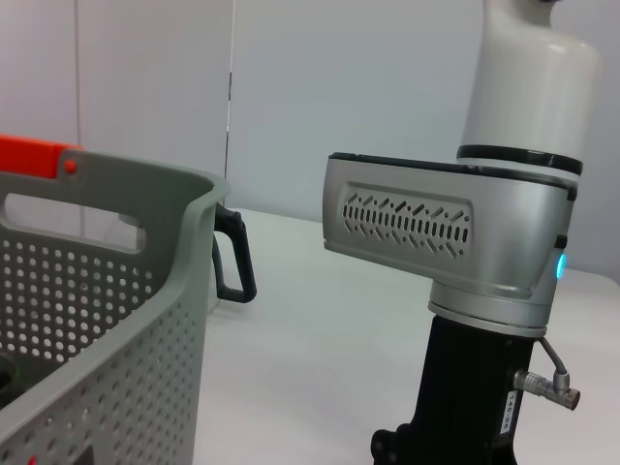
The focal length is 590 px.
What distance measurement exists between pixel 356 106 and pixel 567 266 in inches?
15.27

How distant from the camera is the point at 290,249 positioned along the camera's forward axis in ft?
2.612

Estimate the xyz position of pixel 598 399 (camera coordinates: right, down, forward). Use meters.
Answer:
(0.263, 0.146, 0.532)

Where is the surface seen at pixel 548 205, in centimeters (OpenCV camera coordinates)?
(10.7, -1.3, 25.9)

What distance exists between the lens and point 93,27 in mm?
568

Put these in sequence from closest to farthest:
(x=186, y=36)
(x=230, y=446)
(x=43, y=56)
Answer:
1. (x=230, y=446)
2. (x=43, y=56)
3. (x=186, y=36)

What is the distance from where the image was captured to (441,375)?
290mm

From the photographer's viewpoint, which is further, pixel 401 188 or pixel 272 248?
pixel 272 248

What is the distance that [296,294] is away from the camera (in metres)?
0.665

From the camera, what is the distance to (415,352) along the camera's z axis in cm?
57.3

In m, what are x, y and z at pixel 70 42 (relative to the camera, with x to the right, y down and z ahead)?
(-0.212, -0.176, 0.540)

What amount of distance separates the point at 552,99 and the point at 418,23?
0.588 m

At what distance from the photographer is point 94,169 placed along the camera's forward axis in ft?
1.257

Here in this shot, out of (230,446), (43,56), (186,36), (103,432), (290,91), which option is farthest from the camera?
(290,91)

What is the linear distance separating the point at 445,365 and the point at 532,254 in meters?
0.069

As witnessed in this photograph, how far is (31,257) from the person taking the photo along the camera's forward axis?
412 millimetres

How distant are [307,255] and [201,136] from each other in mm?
229

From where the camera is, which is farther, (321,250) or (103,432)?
(321,250)

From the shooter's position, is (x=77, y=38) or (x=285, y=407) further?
(x=77, y=38)

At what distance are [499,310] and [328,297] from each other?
0.402 m

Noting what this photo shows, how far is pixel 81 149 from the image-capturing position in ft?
1.264

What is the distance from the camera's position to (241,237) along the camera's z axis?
0.560 m

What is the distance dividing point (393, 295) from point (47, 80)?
1.392 feet
